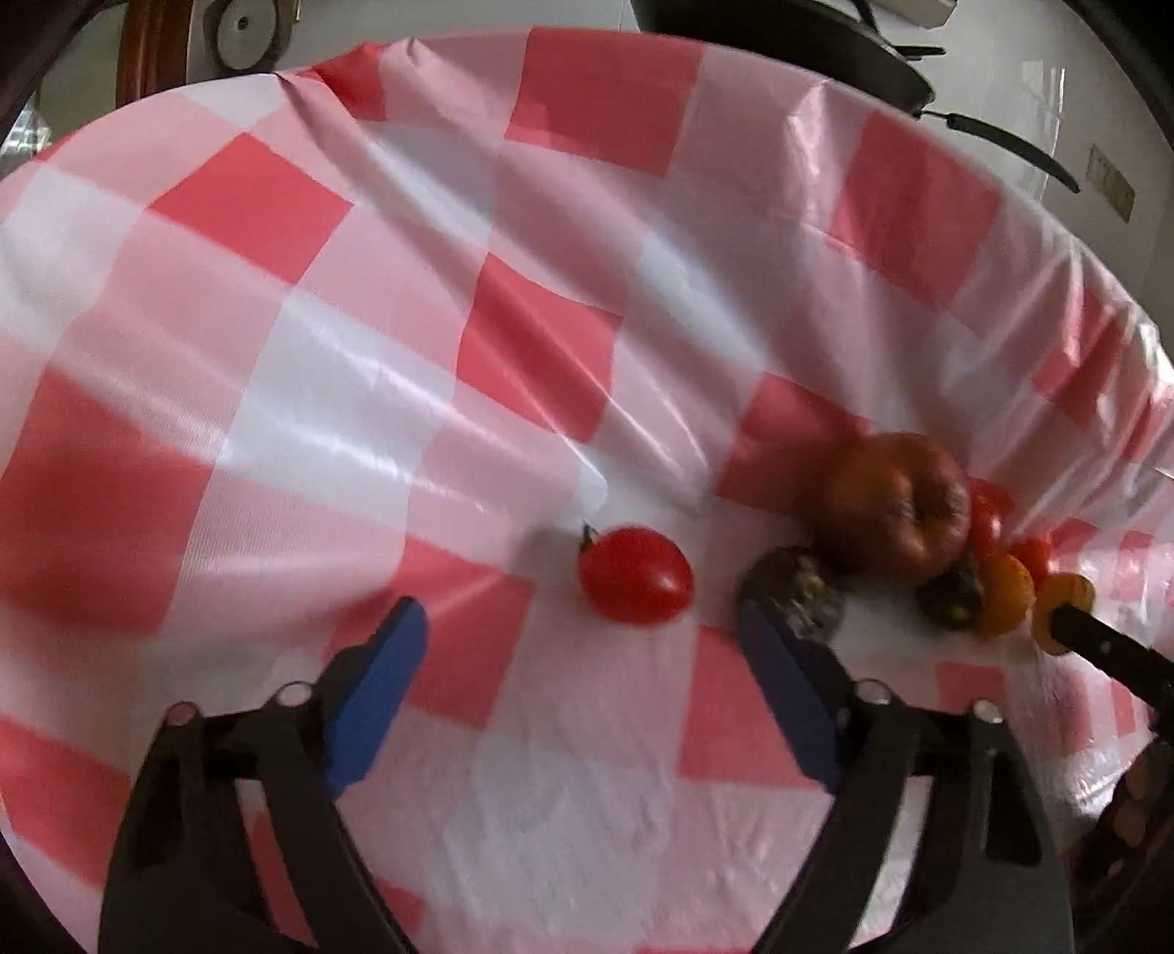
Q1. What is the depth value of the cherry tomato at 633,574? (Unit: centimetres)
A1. 13.2 cm

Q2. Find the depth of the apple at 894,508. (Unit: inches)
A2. 4.9 in

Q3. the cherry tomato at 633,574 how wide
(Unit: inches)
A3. 1.4 in

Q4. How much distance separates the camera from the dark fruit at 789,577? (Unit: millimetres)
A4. 138 mm

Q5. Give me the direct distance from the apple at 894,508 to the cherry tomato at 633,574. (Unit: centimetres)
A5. 9.0 cm

